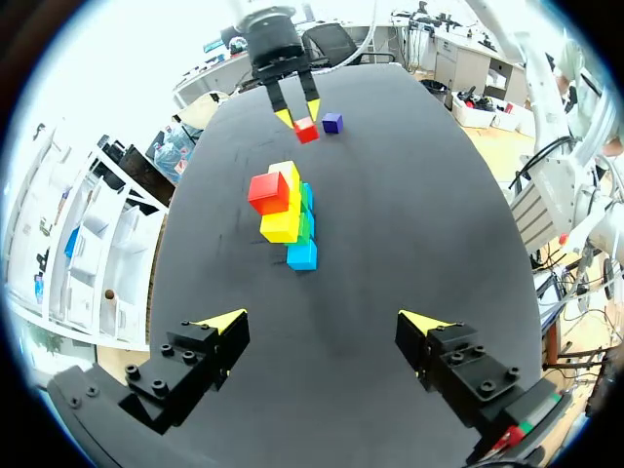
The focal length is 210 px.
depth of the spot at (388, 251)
Roughly 25.4 cm
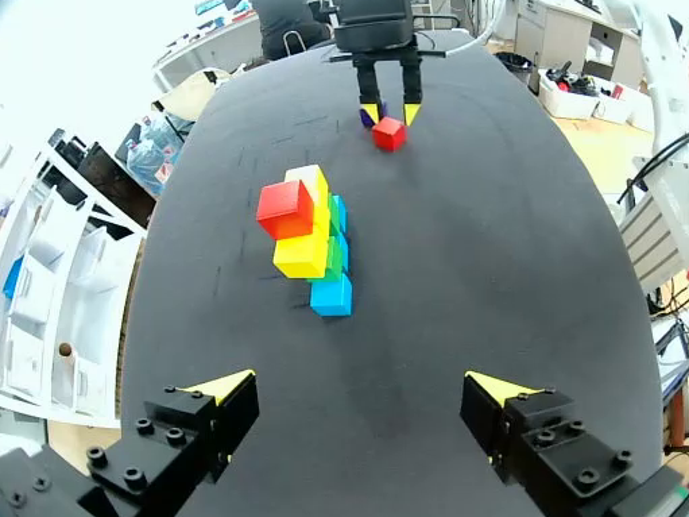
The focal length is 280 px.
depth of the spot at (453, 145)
Roughly 32.9 cm
